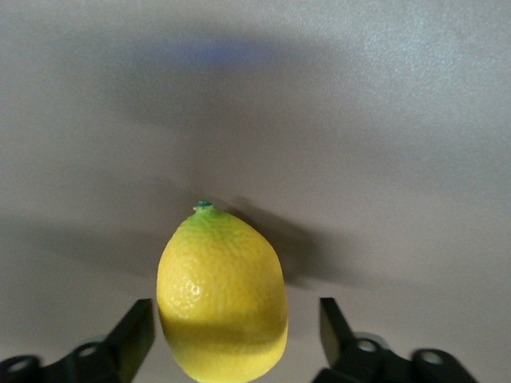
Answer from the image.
**Question:** For alignment with the lemon @ (222, 292), how should the TCP move sideways and vertically in the tool frame?
**Answer:** 0.1in to the left; 1.0in up

